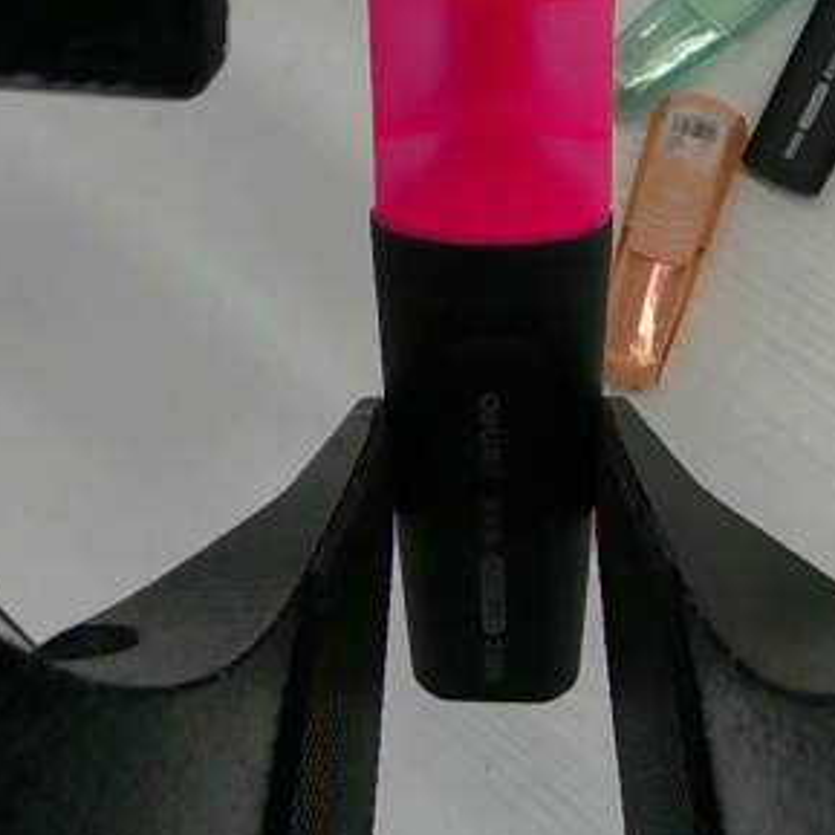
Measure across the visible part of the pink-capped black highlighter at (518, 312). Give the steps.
True size ≈ 2.6 cm
Opposite edges: (377, 312), (605, 312)
Size in the image = 605 - 377 = 228 px
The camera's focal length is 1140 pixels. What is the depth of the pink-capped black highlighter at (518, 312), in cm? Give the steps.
Distance = focal length * true size / size in the image = 1140 * 2.6 / 228 = 13.0 cm
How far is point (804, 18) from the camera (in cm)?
33.2
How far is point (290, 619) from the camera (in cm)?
8.2
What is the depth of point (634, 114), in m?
0.333
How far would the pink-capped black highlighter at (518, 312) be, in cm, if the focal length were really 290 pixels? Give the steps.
Distance = focal length * true size / size in the image = 290 * 2.6 / 228 = 3.3 cm
